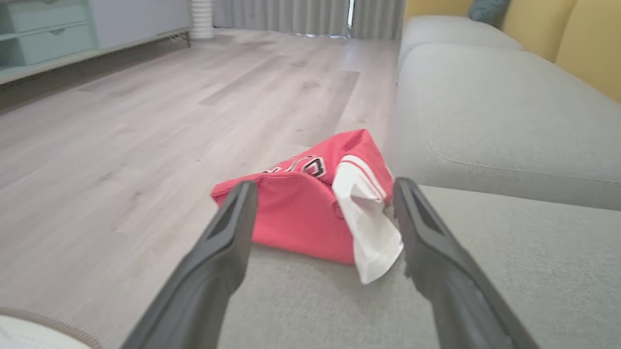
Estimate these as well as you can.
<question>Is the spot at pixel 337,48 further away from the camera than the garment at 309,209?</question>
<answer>yes</answer>
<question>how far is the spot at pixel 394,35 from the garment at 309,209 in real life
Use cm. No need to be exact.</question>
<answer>357 cm</answer>
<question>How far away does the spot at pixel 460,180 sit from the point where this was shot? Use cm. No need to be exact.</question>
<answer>58 cm</answer>
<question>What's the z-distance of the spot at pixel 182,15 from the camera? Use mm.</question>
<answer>2742 mm</answer>
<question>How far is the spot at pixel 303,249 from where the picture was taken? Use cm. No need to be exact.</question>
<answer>33 cm</answer>
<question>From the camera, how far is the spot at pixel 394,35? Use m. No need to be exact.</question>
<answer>3.47 m</answer>
